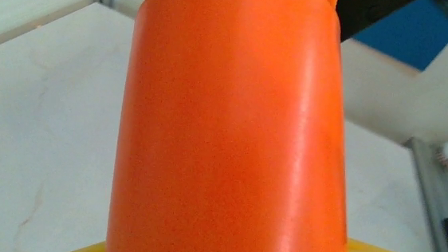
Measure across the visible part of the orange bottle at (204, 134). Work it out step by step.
Real size ≈ 4.8 cm
Edges: (119, 134), (343, 134)
Apparent size = 343 - 119 = 224 px
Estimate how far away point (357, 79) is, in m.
0.619
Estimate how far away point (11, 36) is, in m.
0.491
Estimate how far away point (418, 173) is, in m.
0.565
